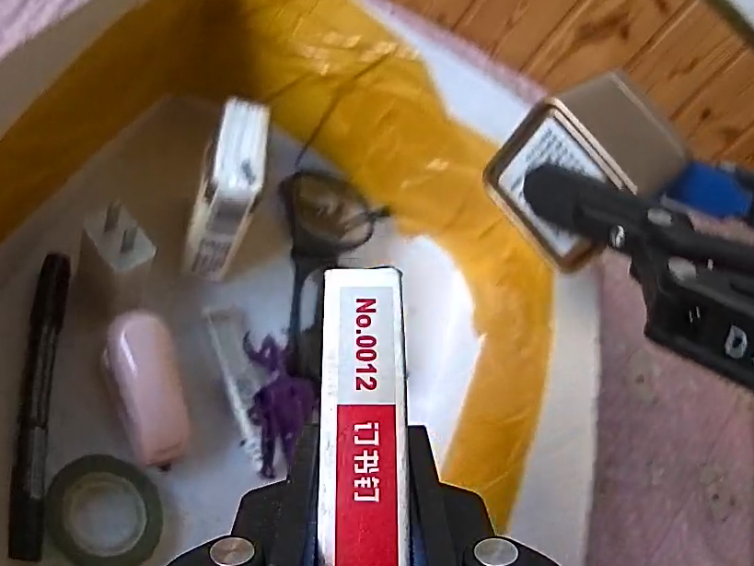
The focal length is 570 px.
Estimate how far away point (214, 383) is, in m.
0.252
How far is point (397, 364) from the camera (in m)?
0.099
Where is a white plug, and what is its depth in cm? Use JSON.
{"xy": [119, 247], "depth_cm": 21.8}
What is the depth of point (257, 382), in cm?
24.0
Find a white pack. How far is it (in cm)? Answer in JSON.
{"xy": [229, 182], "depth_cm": 21.9}
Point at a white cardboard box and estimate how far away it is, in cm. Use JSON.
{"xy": [566, 367], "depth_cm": 20.5}
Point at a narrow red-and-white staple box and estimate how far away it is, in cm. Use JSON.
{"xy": [361, 450], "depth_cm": 9.1}
